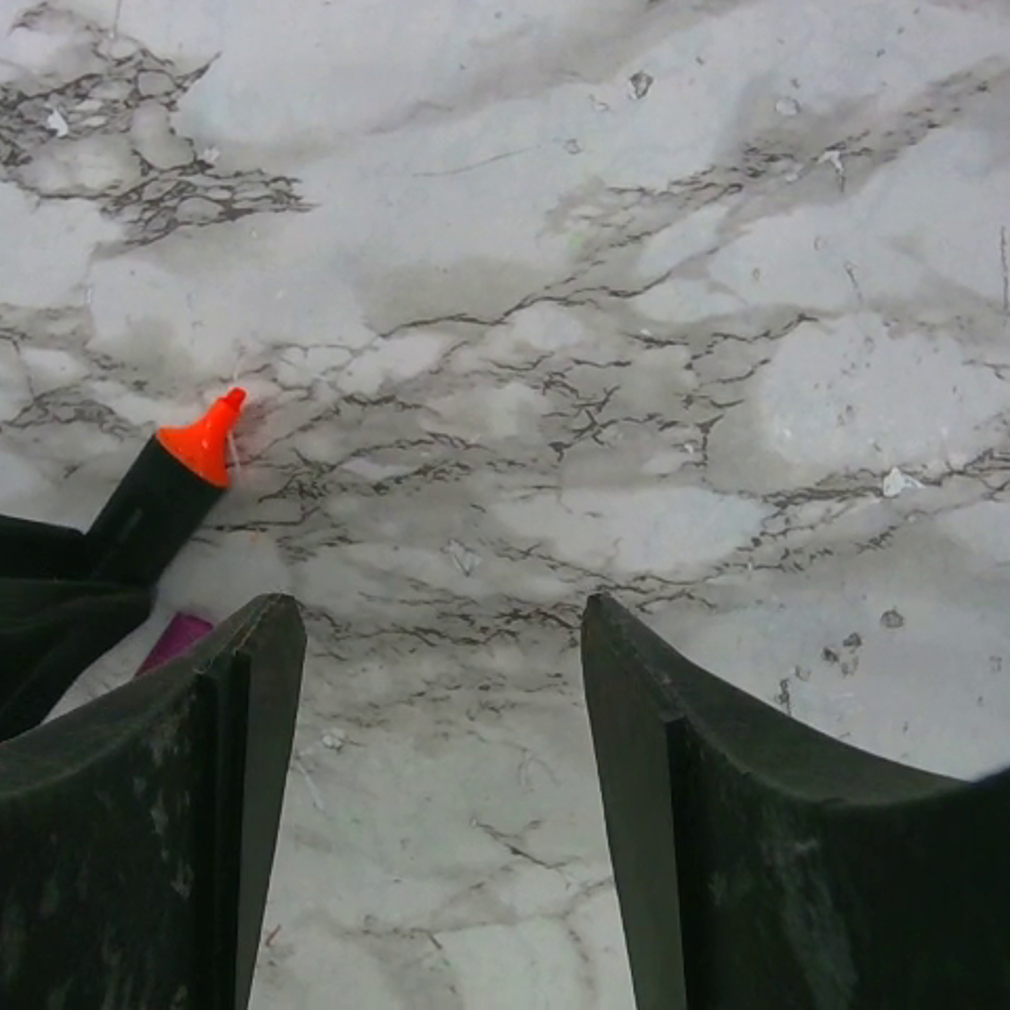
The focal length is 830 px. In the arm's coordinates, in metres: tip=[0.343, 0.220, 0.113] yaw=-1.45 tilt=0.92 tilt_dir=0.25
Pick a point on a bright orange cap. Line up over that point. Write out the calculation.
Bright orange cap: at (198, 442)
Where the gripper would land: (508, 589)
Offset right in the picture: about -0.090 m
Offset up in the picture: about 0.045 m
Picture right, in the arm's axes = (cos(yaw), sin(yaw)) = (cos(-1.45), sin(-1.45)) = (0.121, -0.993)
Picture up, in the arm's axes = (-sin(yaw), cos(yaw)) = (0.993, 0.121)
Move = offset right * picture right + offset up * picture up = -0.090 * (0.121, -0.993) + 0.045 * (0.993, 0.121) = (0.034, 0.095) m
Target = tip + move = (0.343, 0.220) + (0.034, 0.095) = (0.377, 0.315) m
Length of the move = sqrt(0.034^2 + 0.095^2) = 0.101 m
Lined up before the move (within 0.02 m)? 0.101 >= 0.02, so no
